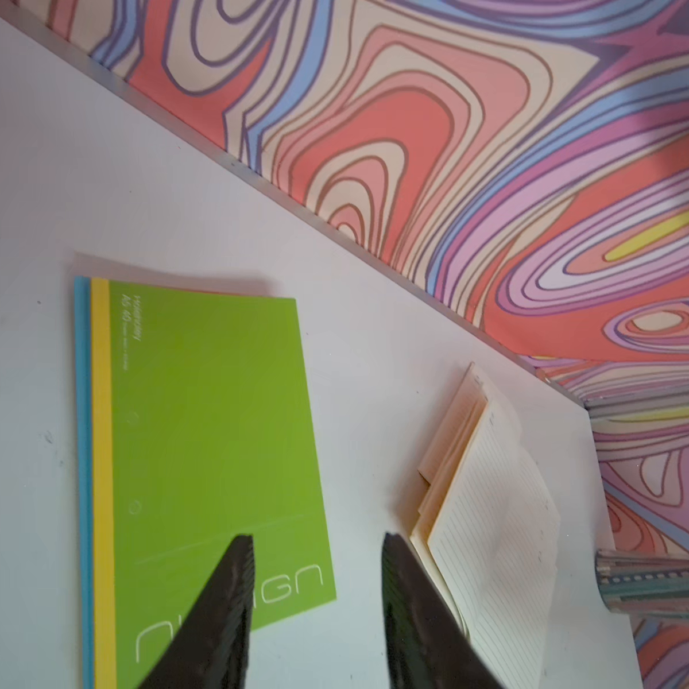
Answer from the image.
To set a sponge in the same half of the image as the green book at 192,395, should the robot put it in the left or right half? left
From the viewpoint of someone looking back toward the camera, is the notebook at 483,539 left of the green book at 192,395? yes
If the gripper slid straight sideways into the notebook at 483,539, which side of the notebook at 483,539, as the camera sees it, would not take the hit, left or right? right
